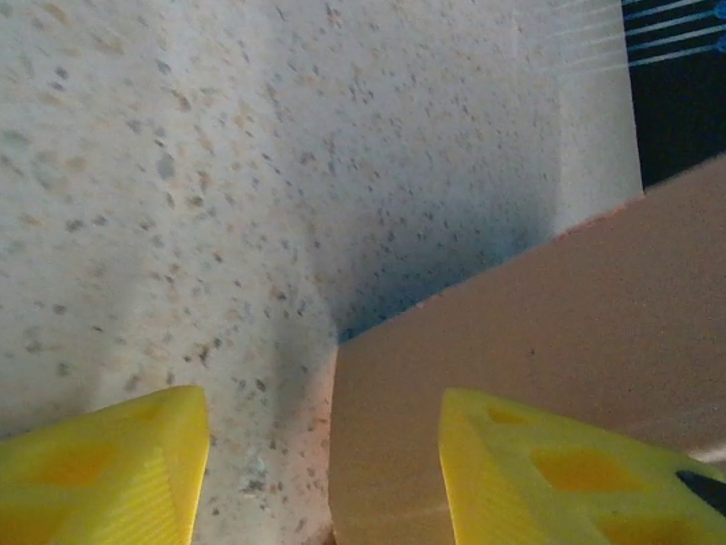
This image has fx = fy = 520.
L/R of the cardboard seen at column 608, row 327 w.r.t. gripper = right
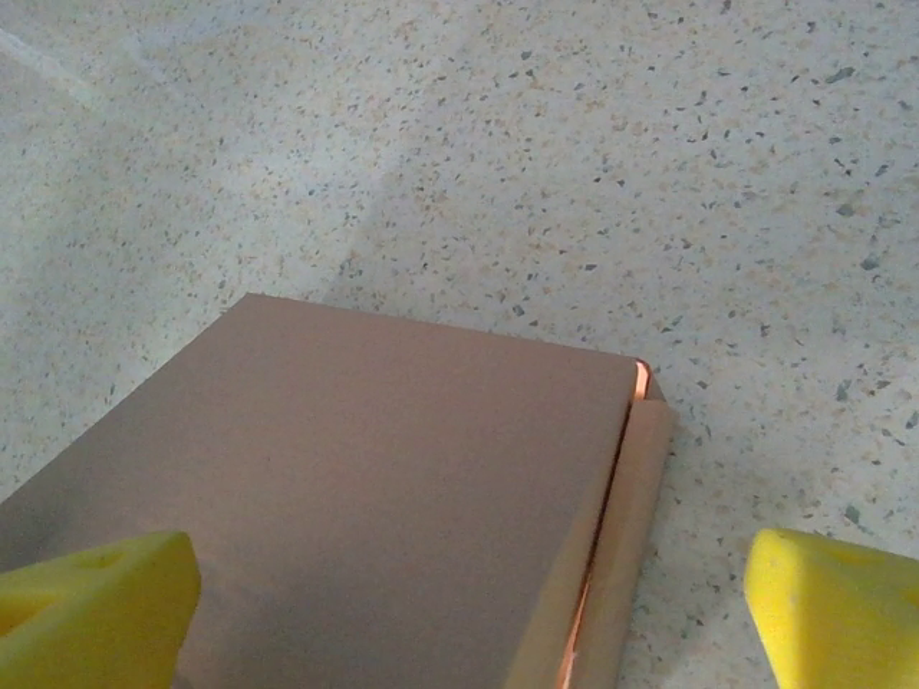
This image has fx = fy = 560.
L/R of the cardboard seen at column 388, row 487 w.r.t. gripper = left
